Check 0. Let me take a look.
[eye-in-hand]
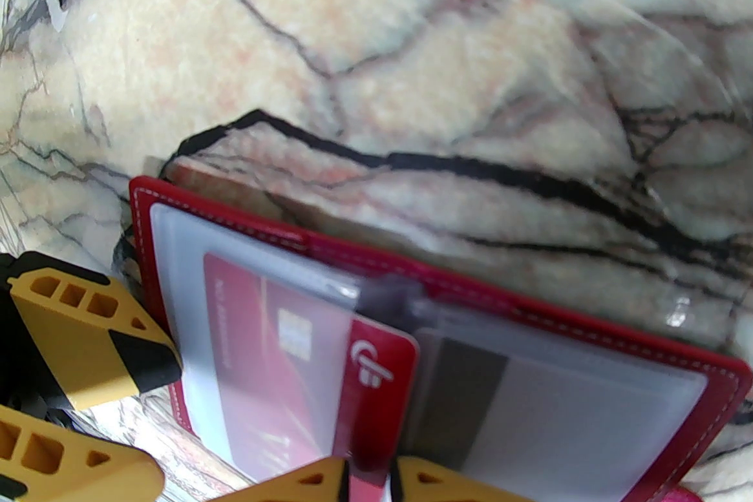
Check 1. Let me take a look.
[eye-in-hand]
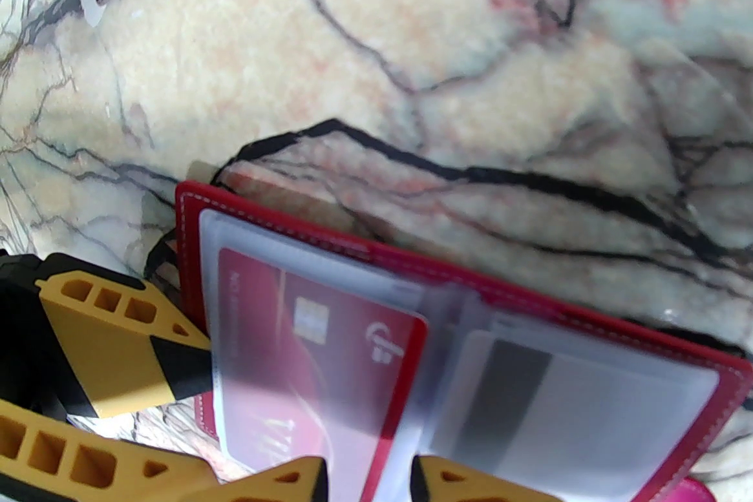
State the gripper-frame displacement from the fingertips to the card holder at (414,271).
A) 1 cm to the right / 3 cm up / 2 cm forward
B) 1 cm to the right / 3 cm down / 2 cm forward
A
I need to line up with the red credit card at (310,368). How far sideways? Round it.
2 cm to the left
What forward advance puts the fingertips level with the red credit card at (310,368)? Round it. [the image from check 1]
2 cm
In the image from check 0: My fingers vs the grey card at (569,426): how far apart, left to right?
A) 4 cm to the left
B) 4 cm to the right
B
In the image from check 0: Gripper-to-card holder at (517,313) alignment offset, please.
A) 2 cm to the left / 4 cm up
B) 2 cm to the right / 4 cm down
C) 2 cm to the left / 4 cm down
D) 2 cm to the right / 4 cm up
D
